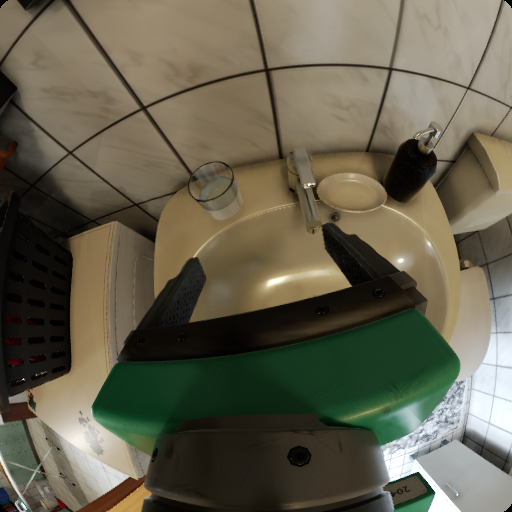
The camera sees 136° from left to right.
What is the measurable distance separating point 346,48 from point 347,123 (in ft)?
0.520

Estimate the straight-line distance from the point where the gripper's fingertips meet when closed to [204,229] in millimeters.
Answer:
252

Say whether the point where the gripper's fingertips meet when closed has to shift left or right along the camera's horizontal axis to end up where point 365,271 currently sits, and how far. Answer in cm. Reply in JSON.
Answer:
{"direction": "right", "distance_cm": 5.0}

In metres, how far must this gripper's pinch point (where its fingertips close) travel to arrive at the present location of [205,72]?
0.268

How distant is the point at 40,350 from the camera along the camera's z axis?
0.238 meters

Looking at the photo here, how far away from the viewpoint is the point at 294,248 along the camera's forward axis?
46.7 centimetres

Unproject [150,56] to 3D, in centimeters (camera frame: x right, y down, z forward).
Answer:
(-14.0, -26.5, 17.2)

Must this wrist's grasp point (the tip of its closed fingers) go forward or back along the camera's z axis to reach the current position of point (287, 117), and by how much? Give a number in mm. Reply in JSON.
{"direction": "forward", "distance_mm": 132}

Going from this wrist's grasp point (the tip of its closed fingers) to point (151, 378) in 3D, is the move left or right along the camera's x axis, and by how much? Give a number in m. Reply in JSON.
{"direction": "left", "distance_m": 0.037}

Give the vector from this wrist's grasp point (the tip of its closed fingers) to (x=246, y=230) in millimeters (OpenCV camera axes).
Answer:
(-23, -48, 235)

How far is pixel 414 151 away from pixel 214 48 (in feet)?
1.093

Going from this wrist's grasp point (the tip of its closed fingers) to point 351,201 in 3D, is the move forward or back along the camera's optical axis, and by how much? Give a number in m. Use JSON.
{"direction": "forward", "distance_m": 0.182}

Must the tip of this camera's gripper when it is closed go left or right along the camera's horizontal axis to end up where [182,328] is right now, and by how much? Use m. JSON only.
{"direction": "left", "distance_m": 0.033}

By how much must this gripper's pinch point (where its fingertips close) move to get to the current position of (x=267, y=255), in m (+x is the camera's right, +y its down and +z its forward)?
(0.021, 0.001, 0.286)

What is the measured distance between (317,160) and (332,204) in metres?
0.114

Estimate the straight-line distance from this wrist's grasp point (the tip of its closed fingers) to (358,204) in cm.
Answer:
27.5

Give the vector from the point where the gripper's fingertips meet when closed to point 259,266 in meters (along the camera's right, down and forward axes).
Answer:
(0.003, 0.026, 0.291)

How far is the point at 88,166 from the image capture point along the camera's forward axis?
33.8 centimetres

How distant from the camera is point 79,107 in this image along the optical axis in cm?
20.3

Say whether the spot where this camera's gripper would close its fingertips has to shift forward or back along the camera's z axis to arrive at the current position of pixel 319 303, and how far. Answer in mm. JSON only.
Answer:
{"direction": "back", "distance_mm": 116}
